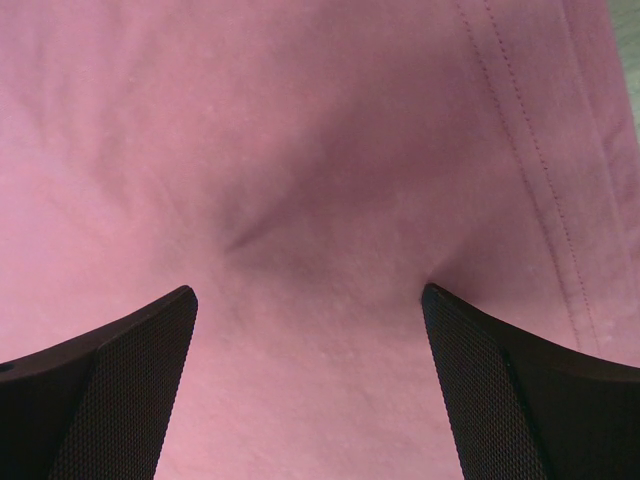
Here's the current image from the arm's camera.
**Depth check: which is nearer the camera, the point at column 573, row 18 or the point at column 194, row 21?**
Out of the point at column 573, row 18 and the point at column 194, row 21, closest to the camera is the point at column 573, row 18.

**Check: the point at column 1, row 229 nearer than 37 cm to camera? Write 1 for yes and 0 for no.**
1

**how far between the point at column 583, row 79 and the point at column 588, row 247
No need to be exact.**
The vector from the point at column 583, row 79 to the point at column 588, row 247 has a length of 5 cm.

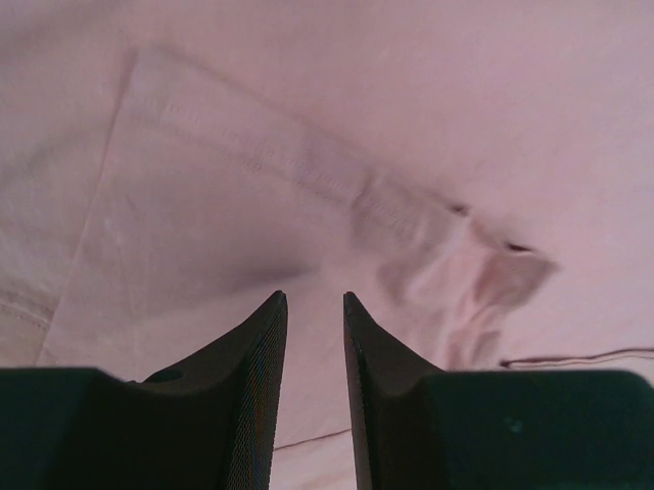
**Depth check: which is nearer the camera, the point at column 283, row 116 or the point at column 500, row 211?**
Out of the point at column 283, row 116 and the point at column 500, row 211, closest to the camera is the point at column 283, row 116.

**Check: the point at column 88, row 358 nearer than 11 cm to camera? Write 1 for yes and 0 for no.**
0

**how far between the point at column 283, row 116 and the point at column 469, row 145
No need to be exact.**
The vector from the point at column 283, row 116 to the point at column 469, row 145 has a length of 8 cm.

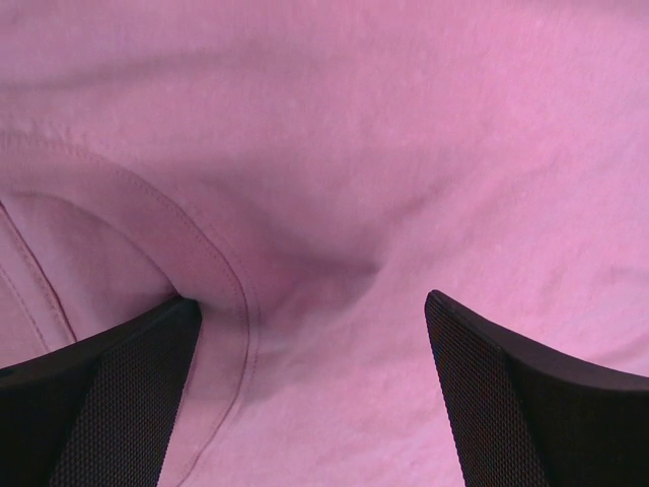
**Depth check: which is nearer the camera, the point at column 343, row 224 or the point at column 354, row 391?**
Out of the point at column 343, row 224 and the point at column 354, row 391, closest to the camera is the point at column 343, row 224.

**Check: the point at column 306, row 146 nearer than 7 cm to camera? Write 1 for yes and 0 for no.**
0

**how far between the point at column 249, row 141 and the point at column 354, row 391
No need to be exact.**
The vector from the point at column 249, row 141 to the point at column 354, row 391 has a length of 13 cm.

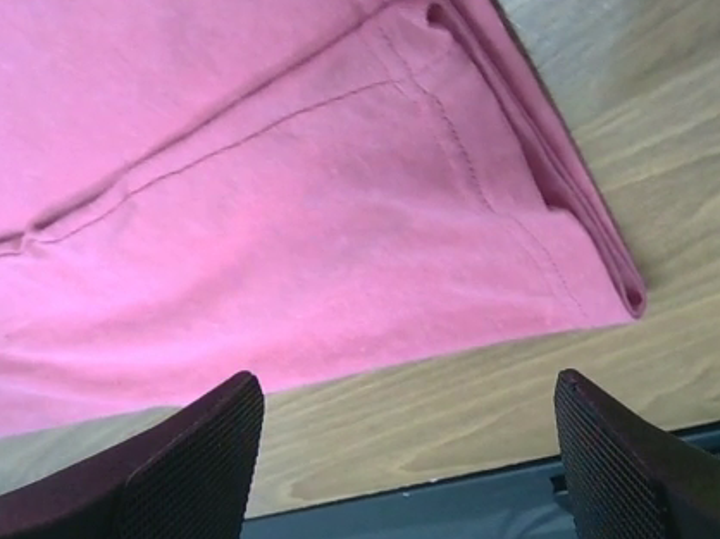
**Depth check: which is nearer the camera, the point at column 431, row 116 or the point at column 391, row 243?**
Out of the point at column 431, row 116 and the point at column 391, row 243, closest to the camera is the point at column 431, row 116.

**Check: the point at column 102, row 341 nearer than 68 cm to camera? Write 1 for yes and 0 for no.**
1

**how far between the point at column 431, row 116 and the point at column 123, row 334
No need to be exact.**
The vector from the point at column 431, row 116 to the point at column 123, row 334 has a length of 21 cm.

